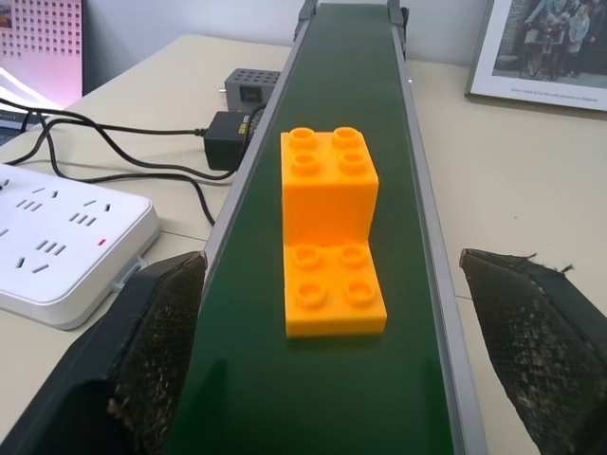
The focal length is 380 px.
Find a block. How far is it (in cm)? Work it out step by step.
Pixel: (330, 227)
Endpoints: (327, 131), (336, 335)
Size in pixels = √((336 − 327)² + (335 − 131)²) = 204 px
Physical size ≈ 7.3 cm
Distance = focal length × physical size ÷ size in pixels = 380 × 7.3 ÷ 204 = 13.6 cm
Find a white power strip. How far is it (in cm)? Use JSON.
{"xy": [57, 243], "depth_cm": 21.8}
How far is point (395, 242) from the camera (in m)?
0.160
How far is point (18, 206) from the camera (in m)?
0.241
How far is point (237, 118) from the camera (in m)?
0.335
